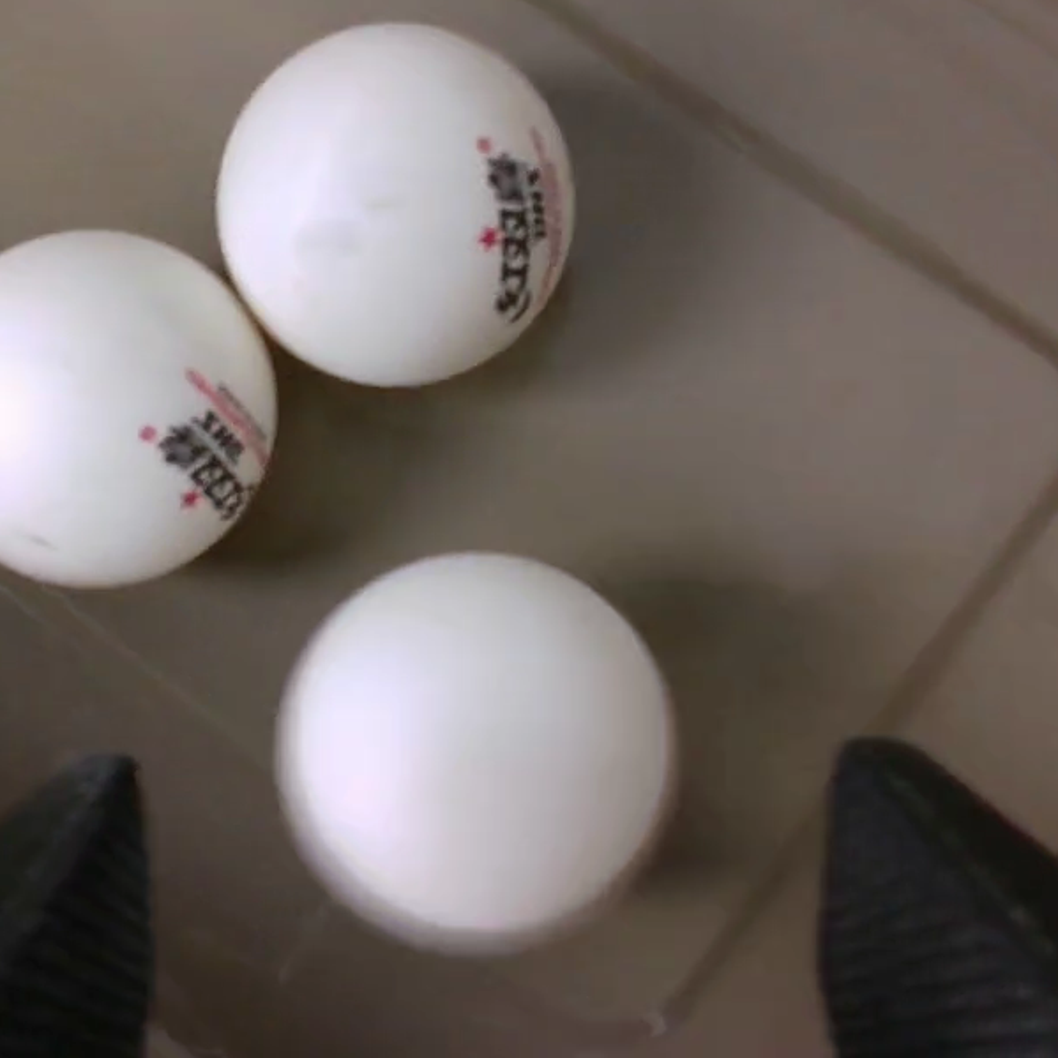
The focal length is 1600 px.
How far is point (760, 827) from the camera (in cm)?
19.1
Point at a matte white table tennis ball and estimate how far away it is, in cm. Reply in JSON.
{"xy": [396, 168], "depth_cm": 16.4}
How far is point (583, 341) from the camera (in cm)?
19.8
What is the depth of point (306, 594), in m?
0.197
